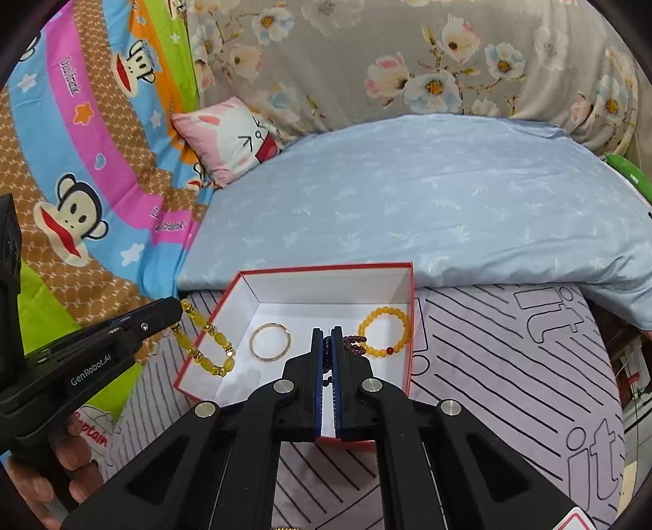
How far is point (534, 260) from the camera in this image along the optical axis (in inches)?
9.52

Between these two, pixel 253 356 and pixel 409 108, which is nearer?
pixel 253 356

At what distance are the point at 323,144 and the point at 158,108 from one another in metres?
0.599

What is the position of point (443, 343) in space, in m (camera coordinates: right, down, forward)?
(0.123, 0.073, 0.241)

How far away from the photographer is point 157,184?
563 mm

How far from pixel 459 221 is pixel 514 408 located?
0.268 m

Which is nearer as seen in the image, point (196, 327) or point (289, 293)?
point (289, 293)

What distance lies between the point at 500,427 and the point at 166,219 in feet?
2.446

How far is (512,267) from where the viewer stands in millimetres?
250

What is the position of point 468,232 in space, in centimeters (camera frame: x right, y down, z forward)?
(19.7, -5.7, 30.9)

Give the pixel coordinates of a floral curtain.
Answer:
[408,61]

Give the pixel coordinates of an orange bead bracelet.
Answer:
(383, 331)

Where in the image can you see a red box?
(410, 326)

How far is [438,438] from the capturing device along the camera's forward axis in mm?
58

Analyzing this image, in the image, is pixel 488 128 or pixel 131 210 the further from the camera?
pixel 488 128

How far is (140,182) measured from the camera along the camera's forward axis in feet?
1.687

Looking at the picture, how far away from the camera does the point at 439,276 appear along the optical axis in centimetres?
28.1

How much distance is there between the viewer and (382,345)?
26.4 centimetres

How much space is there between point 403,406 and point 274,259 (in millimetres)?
340

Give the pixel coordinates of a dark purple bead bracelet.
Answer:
(353, 345)

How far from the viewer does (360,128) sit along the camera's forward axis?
0.845 meters

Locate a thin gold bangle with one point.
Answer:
[270,341]
